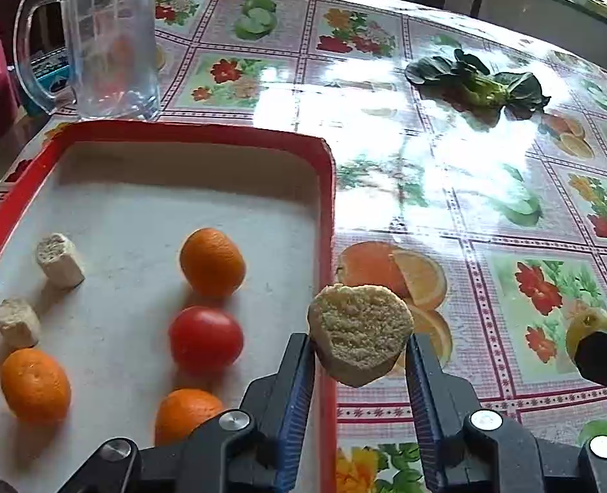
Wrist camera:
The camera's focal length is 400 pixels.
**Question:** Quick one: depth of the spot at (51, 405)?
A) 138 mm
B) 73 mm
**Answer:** A

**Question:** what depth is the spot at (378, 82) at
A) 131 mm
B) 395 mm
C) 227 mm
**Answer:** B

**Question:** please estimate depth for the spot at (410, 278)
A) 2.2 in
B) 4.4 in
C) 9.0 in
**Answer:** C

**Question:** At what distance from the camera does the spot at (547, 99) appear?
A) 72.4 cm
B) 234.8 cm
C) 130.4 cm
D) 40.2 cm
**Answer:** D

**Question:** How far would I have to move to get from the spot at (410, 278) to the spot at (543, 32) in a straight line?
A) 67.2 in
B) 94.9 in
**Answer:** A

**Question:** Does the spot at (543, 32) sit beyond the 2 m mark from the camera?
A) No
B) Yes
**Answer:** A

